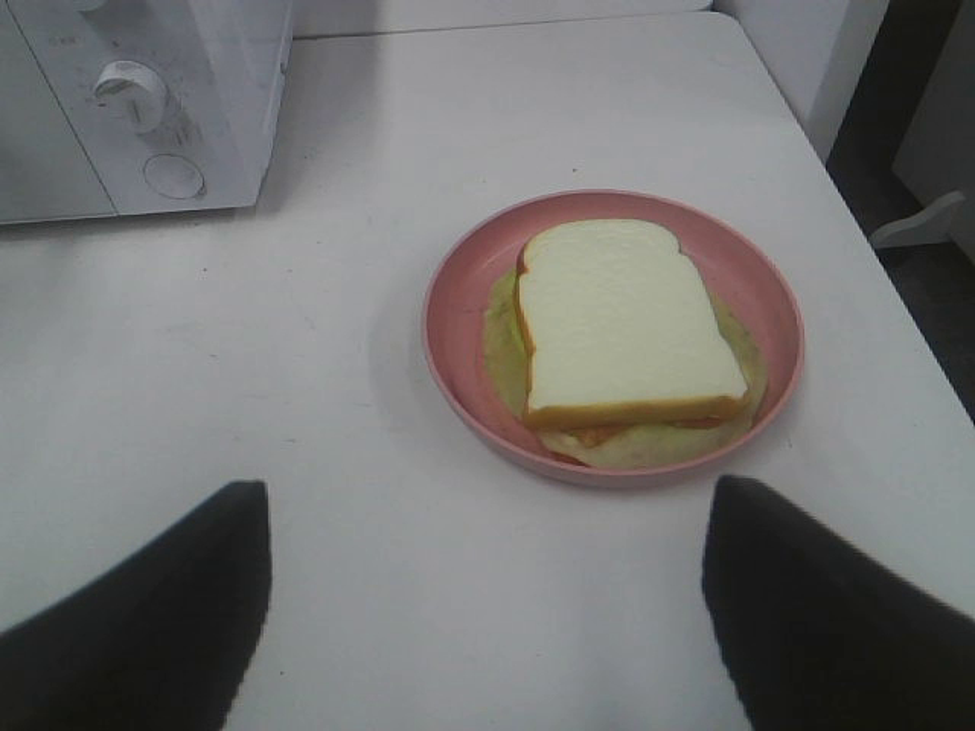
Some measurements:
Tell me the along-axis distance from the gripper's tips to the sandwich seen at [610, 312]. Answer in a sentence.
The sandwich seen at [610, 312] lies ahead of the gripper tips, along the gripper axis, by 273mm.
Moving forward 600mm along where it's aimed, does the hand stay short of the plate seen at [459, 291]?
No.
State the lateral offset of the plate seen at [459, 291] with respect to the gripper tips. Answer in a sentence.
Compared with the fingertips, the plate seen at [459, 291] sits off to the side by 10mm left.
Operator check: the sandwich seen at [610, 312] left or right of TCP? Answer in a sentence.
From the hand's current position, the sandwich seen at [610, 312] is to the right.
